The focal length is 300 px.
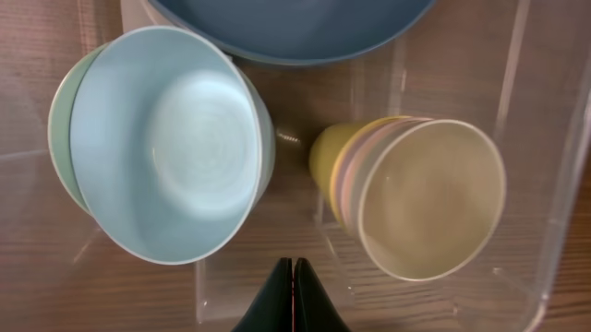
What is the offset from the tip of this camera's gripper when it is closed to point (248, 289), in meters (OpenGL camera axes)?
(-0.041, -0.075, -0.171)

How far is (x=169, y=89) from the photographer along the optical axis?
0.167 metres

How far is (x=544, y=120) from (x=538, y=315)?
247mm

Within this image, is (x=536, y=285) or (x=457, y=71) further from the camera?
(x=536, y=285)

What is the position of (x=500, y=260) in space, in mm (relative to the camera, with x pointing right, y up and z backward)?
(228, -105, -332)

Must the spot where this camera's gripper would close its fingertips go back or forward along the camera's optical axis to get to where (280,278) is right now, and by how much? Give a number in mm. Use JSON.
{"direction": "back", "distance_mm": 18}

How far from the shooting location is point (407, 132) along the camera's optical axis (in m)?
0.125

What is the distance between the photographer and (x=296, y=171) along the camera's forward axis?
25.2 cm

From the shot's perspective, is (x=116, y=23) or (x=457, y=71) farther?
(x=457, y=71)

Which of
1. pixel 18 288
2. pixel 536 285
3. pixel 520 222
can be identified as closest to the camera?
pixel 18 288

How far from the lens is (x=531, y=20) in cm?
27.5

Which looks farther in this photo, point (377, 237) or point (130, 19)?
point (130, 19)

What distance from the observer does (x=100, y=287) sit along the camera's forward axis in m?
0.235

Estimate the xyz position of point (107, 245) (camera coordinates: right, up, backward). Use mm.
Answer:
(-145, -61, -229)

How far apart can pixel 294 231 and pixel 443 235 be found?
13.9 cm

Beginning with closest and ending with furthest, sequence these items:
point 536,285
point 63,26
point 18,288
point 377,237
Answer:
point 377,237 < point 63,26 < point 18,288 < point 536,285

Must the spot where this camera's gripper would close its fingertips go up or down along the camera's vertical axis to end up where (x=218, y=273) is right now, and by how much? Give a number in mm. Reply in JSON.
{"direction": "down", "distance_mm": 58}

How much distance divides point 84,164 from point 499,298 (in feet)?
1.390

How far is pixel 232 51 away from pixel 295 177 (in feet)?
0.425

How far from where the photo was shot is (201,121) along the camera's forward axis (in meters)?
0.174

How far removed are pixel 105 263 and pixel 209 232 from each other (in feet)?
0.422

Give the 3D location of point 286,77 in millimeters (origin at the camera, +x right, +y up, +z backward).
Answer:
(-7, 69, -234)

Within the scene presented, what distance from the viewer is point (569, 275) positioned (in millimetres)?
365

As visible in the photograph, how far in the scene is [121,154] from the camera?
163mm

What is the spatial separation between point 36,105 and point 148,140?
0.098 meters

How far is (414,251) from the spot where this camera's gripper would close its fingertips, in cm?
8.1

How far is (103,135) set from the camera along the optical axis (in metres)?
0.156
